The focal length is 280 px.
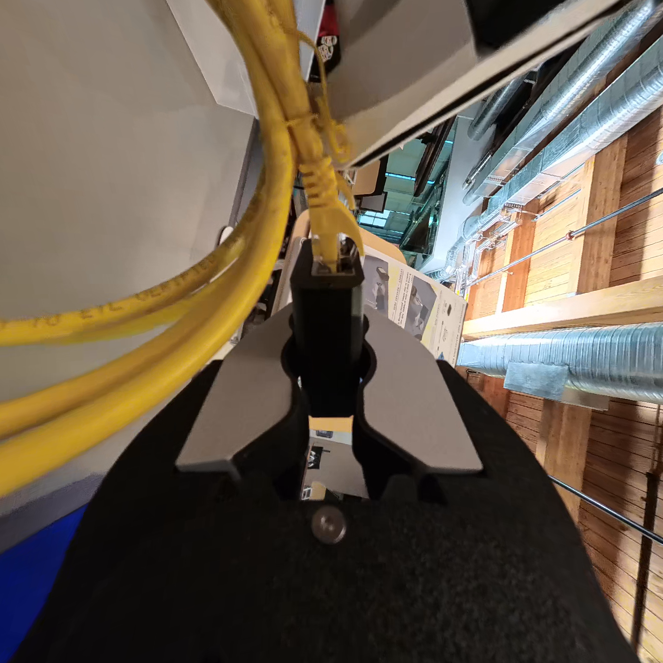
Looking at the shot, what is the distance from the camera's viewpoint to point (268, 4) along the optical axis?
0.062m

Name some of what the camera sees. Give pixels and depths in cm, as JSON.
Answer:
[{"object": "black switch", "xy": [324, 315], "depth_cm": 7.8}, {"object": "yellow plug", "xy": [324, 229], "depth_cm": 7.7}]

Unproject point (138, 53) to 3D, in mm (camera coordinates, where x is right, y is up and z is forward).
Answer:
(-158, 228, 228)

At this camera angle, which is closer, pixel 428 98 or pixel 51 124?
pixel 428 98

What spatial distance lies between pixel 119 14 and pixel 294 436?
0.330 metres

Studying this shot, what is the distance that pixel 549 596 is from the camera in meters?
0.042

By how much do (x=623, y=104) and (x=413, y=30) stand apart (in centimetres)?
376.4

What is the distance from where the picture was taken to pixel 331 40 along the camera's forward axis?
133.2 centimetres

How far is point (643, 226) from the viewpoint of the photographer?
2562 mm

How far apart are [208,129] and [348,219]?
0.379m

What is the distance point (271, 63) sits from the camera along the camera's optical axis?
6.4cm

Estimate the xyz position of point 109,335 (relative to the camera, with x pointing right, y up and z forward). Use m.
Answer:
(-0.063, -0.001, 0.079)

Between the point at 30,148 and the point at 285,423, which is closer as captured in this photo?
the point at 285,423

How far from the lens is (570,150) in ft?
9.175

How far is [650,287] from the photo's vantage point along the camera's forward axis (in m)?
1.868

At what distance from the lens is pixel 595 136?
2.559 meters

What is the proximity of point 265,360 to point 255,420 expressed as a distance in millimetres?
24

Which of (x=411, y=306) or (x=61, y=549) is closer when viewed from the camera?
(x=61, y=549)
